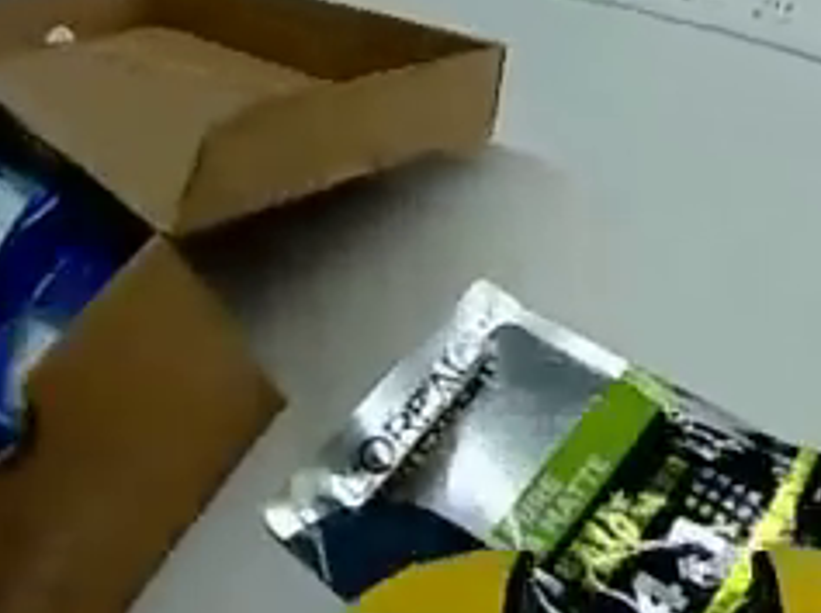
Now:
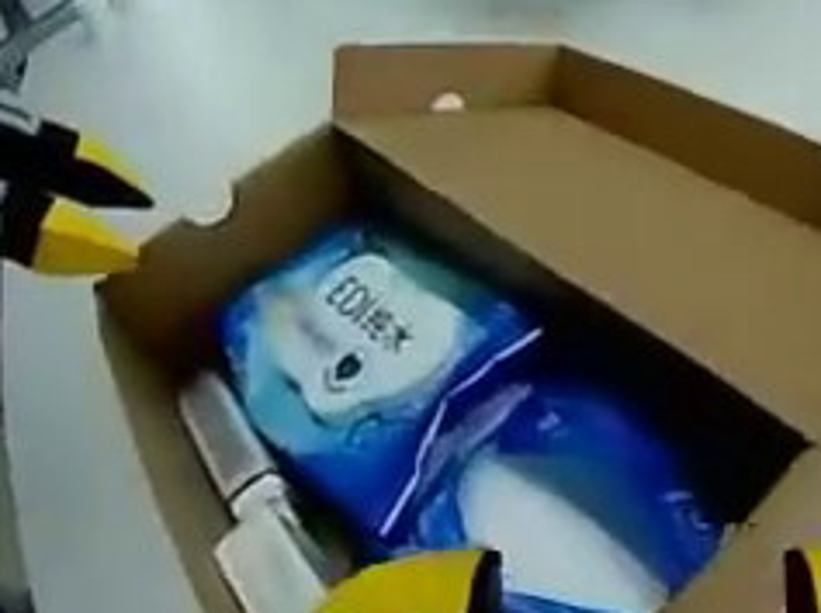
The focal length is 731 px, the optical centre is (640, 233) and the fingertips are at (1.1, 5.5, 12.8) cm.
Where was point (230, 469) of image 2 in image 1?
out of view
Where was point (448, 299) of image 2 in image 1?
[21, 195]
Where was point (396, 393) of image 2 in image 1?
out of view
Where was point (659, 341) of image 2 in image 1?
[90, 177]
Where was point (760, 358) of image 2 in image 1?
[145, 173]
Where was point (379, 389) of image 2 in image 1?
out of view
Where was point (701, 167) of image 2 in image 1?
[254, 51]
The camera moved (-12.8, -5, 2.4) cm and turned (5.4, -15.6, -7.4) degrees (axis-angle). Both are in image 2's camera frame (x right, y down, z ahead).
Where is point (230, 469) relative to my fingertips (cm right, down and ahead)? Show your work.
In image 1: out of view, so can't triangulate
Depth by eye ~ 26.1 cm
Right of the camera ~ -17.2 cm
Down from the camera ~ 9.9 cm
Offset = (right, down, depth) - fingertips = (-17.2, 9.9, 26.1) - (1.1, 5.5, 12.8) = (-18.3, 4.4, 13.3) cm
Would closing now pinch that exact spot? no
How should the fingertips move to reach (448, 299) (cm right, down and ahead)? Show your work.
In image 1: (21, 195)
Lens distortion: too large to triangulate
Depth by eye ~ 29.3 cm
Right of the camera ~ -7.9 cm
Down from the camera ~ 2.7 cm
Offset = (right, down, depth) - fingertips = (-7.9, 2.7, 29.3) - (1.1, 5.5, 12.8) = (-9.0, -2.8, 16.5) cm
Would closing now pinch that exact spot? no
